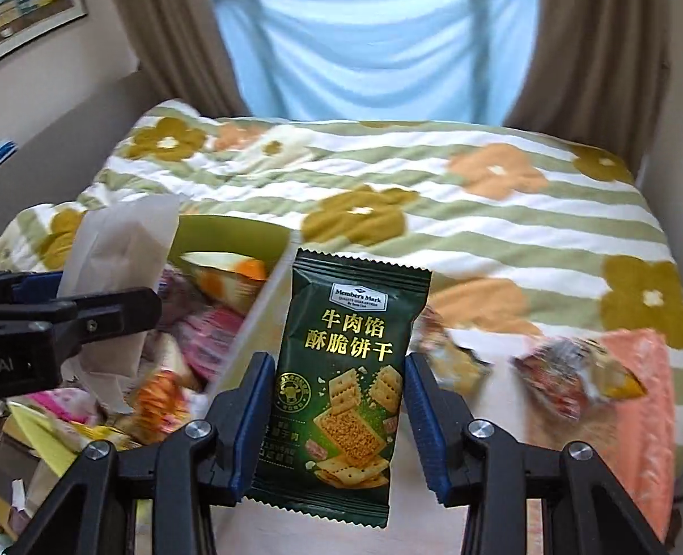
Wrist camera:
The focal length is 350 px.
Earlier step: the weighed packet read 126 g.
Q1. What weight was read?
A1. The weight read was 126 g.

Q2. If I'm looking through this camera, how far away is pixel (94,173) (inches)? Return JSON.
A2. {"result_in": 39.3}

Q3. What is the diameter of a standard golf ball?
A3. A standard golf ball is about 43 mm across.

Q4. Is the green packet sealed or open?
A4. Sealed

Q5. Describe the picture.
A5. A gripper holds a dark green snack packet in front of a bed with a striped, flowered cover, with more snack packets nearby.

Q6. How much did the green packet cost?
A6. Can't tell from the photo.

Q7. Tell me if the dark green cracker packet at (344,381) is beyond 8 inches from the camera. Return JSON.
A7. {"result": false}

